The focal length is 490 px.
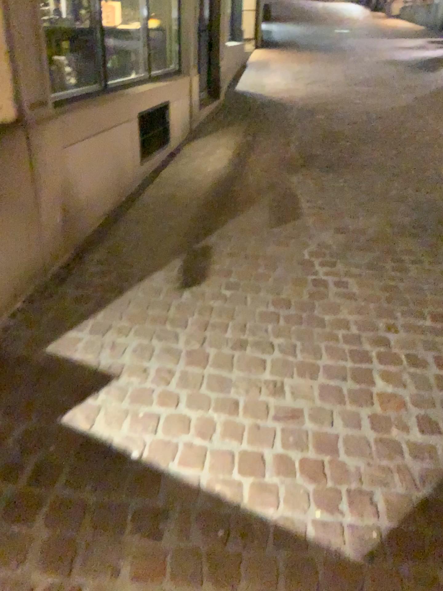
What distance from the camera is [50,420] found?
1.58 m

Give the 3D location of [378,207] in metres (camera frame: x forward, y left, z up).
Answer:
(3.24, -1.04, 0.53)

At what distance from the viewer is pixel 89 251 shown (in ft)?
8.46

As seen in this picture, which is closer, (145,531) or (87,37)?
(145,531)

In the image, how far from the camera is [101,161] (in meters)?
2.77

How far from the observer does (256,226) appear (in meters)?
2.94

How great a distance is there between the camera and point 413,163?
4.03m

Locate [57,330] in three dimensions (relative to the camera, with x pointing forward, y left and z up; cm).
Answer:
(199, 66, -17)

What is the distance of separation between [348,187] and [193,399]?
2384 mm

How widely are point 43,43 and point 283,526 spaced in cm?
249

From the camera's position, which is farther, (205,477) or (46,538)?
(205,477)

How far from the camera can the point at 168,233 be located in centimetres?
281

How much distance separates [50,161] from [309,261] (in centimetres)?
135

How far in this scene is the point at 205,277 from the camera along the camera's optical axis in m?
2.40

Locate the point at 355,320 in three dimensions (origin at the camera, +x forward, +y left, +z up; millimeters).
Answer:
(2133, -583, -138)

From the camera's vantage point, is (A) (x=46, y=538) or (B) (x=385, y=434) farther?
(B) (x=385, y=434)

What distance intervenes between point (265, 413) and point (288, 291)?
792mm

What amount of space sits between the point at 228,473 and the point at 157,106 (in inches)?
115

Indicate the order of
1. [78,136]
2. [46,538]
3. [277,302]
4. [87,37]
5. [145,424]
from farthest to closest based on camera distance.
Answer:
1. [87,37]
2. [78,136]
3. [277,302]
4. [145,424]
5. [46,538]

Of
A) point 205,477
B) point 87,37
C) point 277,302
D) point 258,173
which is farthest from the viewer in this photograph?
point 258,173

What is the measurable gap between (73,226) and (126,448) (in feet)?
4.56

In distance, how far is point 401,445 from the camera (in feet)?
5.16

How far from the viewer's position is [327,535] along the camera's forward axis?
1.29m
